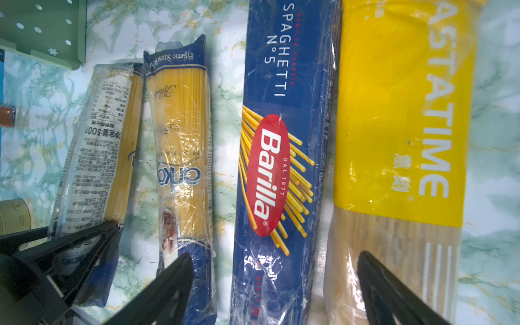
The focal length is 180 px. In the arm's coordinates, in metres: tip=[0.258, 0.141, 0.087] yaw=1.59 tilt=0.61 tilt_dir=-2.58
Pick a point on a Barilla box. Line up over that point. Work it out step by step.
Barilla box: pixel (281, 168)
Spot straight below the gripper: (290, 235)
Gap right in the image ~ -0.006 m
Gap up in the image ~ 0.045 m
Image right, in the arm's axes = (cos(yaw), sin(yaw)) = (cos(1.59), sin(1.59)) = (-0.019, 1.000)
Image up, in the arm's axes = (-sin(yaw), cos(yaw)) = (-1.000, -0.019)
Move = gap right * image right + gap up * image up = -0.006 * (-0.019, 1.000) + 0.045 * (-1.000, -0.019) = (-0.045, -0.007) m
New position = tip + move = (0.258, 0.141) + (-0.045, -0.007) = (0.213, 0.134) m
Length of the move = sqrt((-0.045)**2 + (-0.007)**2) = 0.046 m
Lined up to begin with (within 0.02 m)? 0.046 >= 0.02, so no
